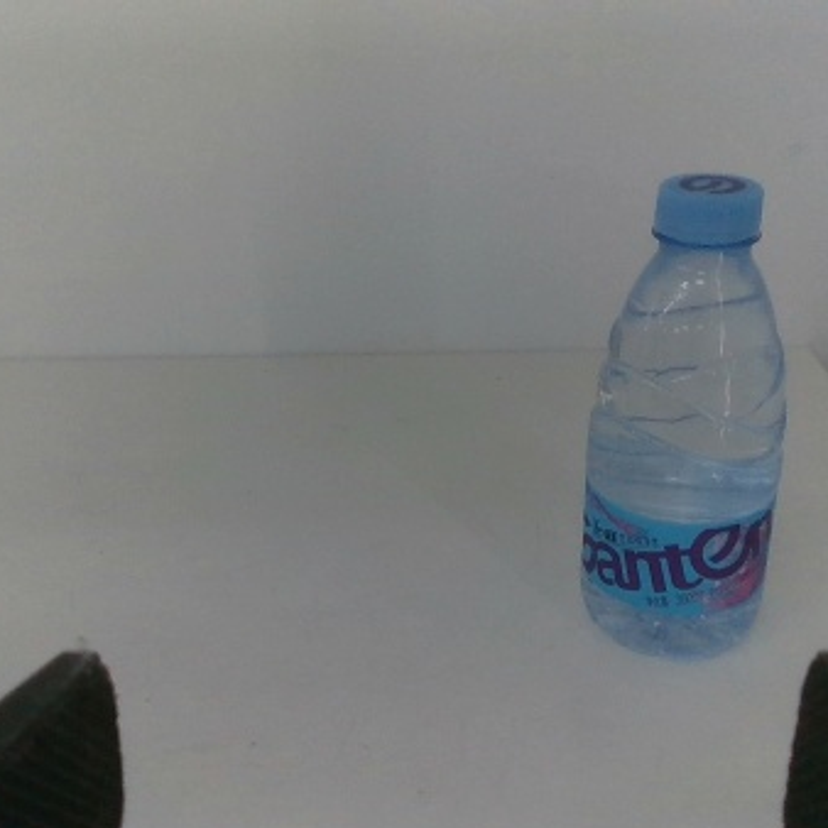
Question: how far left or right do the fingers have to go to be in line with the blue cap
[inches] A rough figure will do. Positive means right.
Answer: +3

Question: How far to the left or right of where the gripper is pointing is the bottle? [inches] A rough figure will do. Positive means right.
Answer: +3

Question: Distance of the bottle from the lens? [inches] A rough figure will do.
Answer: 14

